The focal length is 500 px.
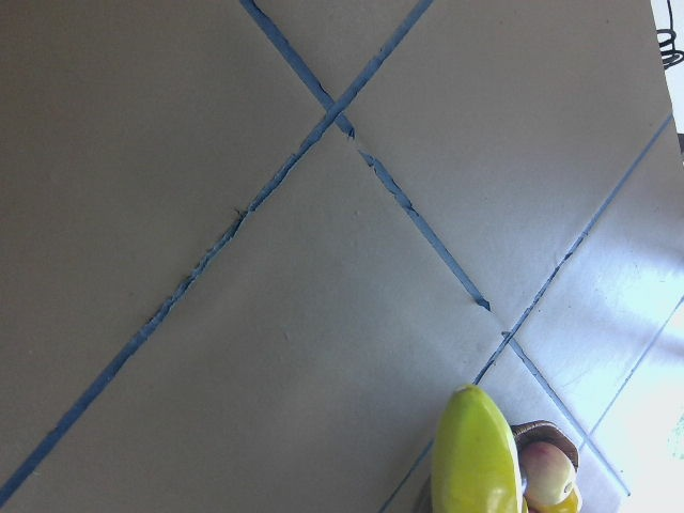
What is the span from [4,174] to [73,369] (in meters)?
0.137

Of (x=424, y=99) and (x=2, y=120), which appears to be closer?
(x=2, y=120)

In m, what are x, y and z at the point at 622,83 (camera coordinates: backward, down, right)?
(-0.604, -0.214, 0.342)

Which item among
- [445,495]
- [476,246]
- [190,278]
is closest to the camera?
[445,495]

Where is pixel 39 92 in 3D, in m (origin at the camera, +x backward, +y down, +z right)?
(-0.282, -0.095, -0.173)

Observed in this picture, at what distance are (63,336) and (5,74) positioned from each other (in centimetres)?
16.4

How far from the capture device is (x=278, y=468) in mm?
479

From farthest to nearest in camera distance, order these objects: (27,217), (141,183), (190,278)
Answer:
(190,278)
(141,183)
(27,217)

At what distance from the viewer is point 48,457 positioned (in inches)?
13.77

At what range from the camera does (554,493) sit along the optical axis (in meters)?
0.679

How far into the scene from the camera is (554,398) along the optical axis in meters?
0.760

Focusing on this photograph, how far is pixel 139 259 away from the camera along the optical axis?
34.3 centimetres

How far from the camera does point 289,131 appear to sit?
37.6cm

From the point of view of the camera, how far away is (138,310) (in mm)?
353

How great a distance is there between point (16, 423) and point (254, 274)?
0.623ft

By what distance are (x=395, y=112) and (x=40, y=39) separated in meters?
0.263

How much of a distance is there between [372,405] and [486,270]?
0.651 ft

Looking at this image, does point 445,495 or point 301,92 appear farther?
point 301,92

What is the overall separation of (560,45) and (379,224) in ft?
0.920

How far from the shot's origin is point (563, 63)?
530 millimetres

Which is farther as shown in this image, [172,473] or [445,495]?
[172,473]

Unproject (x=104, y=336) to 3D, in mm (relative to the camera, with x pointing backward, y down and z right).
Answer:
(-345, 53, -166)

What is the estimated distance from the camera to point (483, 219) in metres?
0.536
